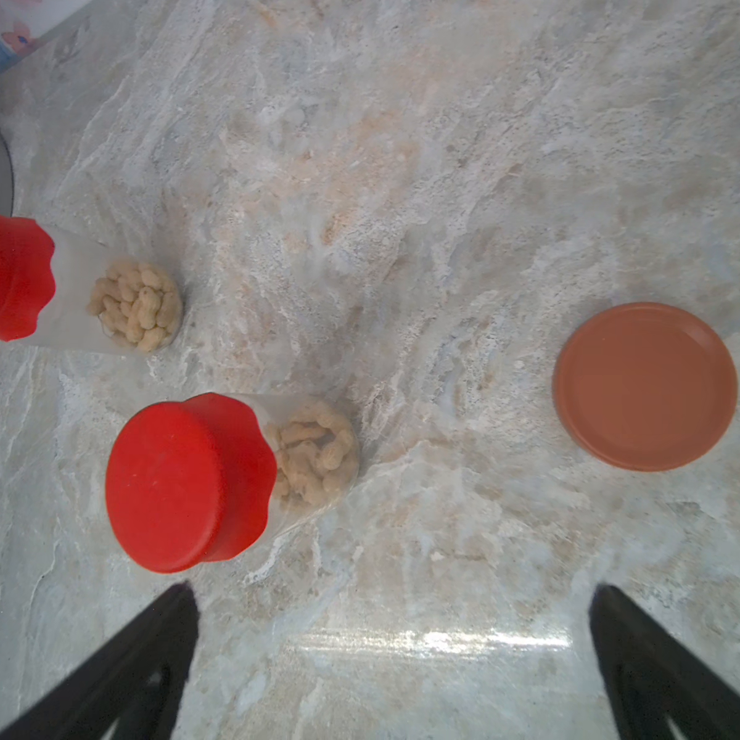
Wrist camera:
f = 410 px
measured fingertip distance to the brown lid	17.8 cm
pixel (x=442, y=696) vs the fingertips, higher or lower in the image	lower
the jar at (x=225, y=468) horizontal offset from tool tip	left 6.8 cm
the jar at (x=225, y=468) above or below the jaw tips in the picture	above
